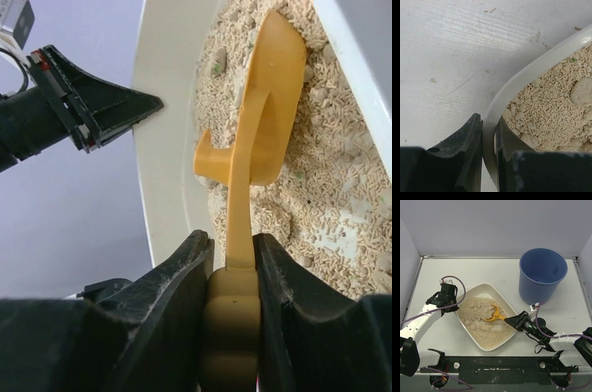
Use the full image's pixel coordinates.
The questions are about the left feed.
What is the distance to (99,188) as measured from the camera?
0.750 m

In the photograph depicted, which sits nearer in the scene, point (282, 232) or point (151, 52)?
point (282, 232)

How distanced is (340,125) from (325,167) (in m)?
0.029

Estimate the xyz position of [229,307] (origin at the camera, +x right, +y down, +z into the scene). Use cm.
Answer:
(0.9, 3.0, 9.4)

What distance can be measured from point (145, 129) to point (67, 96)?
8.1 centimetres

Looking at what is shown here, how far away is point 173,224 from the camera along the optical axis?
36.9 cm

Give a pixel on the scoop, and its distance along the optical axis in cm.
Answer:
(267, 106), 19.2 cm

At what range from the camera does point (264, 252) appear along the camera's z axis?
0.118m

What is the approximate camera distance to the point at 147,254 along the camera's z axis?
80.2cm

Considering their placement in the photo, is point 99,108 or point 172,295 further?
point 99,108

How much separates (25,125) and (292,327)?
35.6 centimetres

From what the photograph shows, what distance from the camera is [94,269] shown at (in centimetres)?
77.7

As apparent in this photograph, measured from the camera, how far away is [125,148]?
2.455 ft

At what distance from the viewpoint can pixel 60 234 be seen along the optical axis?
746 mm

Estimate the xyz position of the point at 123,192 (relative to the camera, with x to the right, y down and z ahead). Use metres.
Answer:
(-0.148, -0.008, 0.763)

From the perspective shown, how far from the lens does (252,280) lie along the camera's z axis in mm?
103

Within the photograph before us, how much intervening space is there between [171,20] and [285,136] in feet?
0.648

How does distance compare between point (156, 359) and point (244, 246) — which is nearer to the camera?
point (156, 359)
